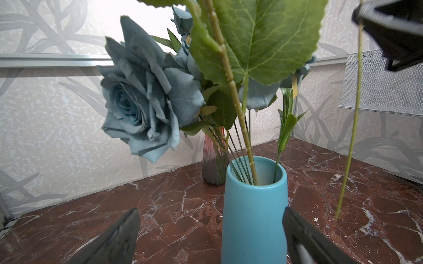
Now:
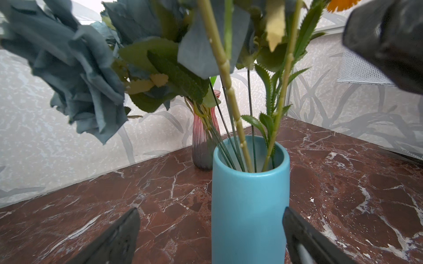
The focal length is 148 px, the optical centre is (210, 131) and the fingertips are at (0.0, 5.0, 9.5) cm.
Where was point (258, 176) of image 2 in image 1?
[263, 188]
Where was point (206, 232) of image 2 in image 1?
[214, 244]
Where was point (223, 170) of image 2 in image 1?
[234, 182]
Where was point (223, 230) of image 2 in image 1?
[233, 233]
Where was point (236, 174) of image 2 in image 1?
[244, 186]
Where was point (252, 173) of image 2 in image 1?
[257, 186]
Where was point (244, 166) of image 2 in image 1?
[251, 180]
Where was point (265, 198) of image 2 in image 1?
[268, 206]
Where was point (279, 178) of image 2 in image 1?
[279, 190]
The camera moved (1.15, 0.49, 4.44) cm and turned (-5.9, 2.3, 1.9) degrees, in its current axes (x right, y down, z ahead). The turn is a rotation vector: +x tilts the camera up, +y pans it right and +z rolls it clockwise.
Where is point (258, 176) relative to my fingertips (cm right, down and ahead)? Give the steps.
Match in image 1: (263, 188)
Lens distortion: small
Corrected for the turn = (263, 188) rotated by (5.9, -2.3, -1.9) degrees = (256, 169)
Parallax in y = 169 - 176 = -7 px, too small to triangulate
Depth by eye ≈ 11.2 cm
Right of the camera ≈ 3.6 cm
Down from the camera ≈ 3.2 cm
From the fingertips = (right, down, depth) - fingertips = (3.6, 3.2, 11.2) - (0.0, 5.0, 9.5) = (3.6, -1.8, 1.7) cm
Would closing now pinch that exact spot? no
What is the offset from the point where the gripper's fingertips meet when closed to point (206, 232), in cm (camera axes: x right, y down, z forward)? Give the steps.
Match in image 1: (214, 244)
Lens distortion: small
Corrected for the turn = (214, 244) rotated by (5.9, -2.3, -1.9) degrees = (211, 221)
Parallax in y = 221 - 232 = -11 px
Pixels from centre = 221 - 131 = 90 px
Depth = (focal length * move down - pixels from centre * move ahead) / parallax = (148 * 0.49 - 90 * 4.44) / (-11) = (72.52 - 399.6) / (-11) = -327.08 / (-11) = 29.7 cm
Right of the camera ≈ -0.9 cm
Down from the camera ≈ 18.9 cm
From the fingertips = (right, down, depth) - fingertips = (-0.9, 18.9, 29.7) - (0.0, 5.0, 9.5) = (-0.9, 13.9, 20.2) cm
Would closing now pinch that exact spot? no
